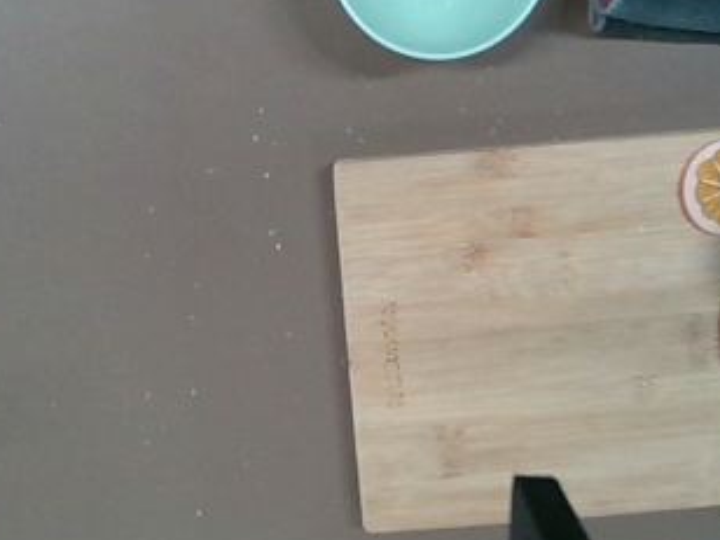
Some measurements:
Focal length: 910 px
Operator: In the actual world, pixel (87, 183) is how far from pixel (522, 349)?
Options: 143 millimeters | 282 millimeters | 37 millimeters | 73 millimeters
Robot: 282 millimeters
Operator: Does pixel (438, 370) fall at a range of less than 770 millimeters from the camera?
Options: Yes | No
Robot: Yes
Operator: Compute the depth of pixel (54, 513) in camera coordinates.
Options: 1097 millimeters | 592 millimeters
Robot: 592 millimeters
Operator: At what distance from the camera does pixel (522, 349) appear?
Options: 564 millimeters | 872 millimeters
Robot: 564 millimeters
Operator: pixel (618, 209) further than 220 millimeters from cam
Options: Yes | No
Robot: Yes
